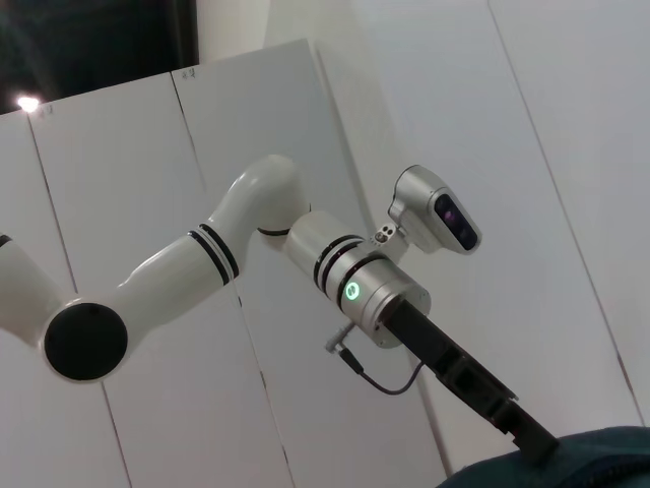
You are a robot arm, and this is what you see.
Q: Who is nearer to the camera, pixel (459,267) or pixel (149,56)?
A: Pixel (459,267).
Q: what depth is pixel (449,72) at
A rough figure will do.
A: Around 920 millimeters.
Q: Report the depth value at pixel (507,298). A rough figure will do.
A: Around 942 millimeters.
